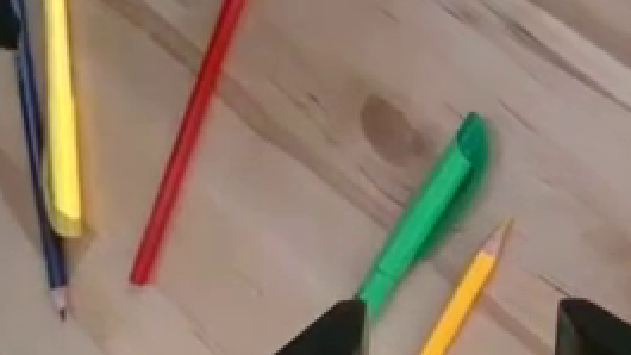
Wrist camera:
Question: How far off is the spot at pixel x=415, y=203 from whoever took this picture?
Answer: roughly 266 millimetres

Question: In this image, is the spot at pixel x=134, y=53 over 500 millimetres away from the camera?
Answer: no

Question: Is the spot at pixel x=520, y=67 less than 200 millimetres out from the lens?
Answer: no

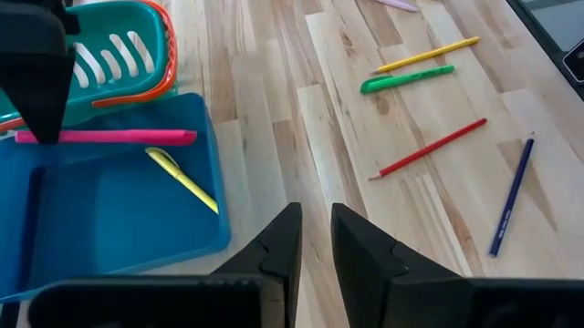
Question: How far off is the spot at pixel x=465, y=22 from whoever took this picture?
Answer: roughly 459 millimetres

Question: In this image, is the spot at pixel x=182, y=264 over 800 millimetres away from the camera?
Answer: no

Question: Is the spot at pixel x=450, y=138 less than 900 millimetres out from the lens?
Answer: yes

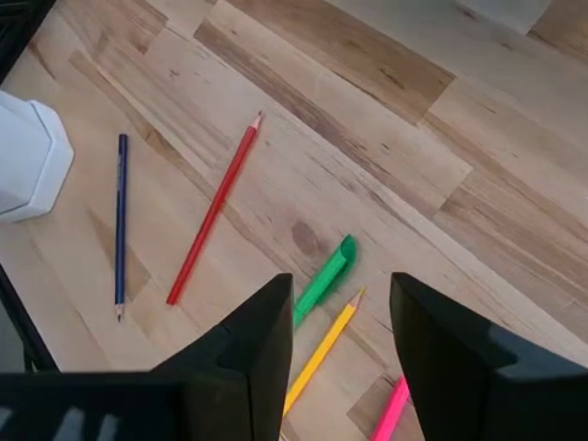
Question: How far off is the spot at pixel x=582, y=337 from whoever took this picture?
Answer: roughly 213 millimetres

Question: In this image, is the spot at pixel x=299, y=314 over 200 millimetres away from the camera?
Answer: yes

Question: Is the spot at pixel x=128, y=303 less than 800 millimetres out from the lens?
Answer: yes

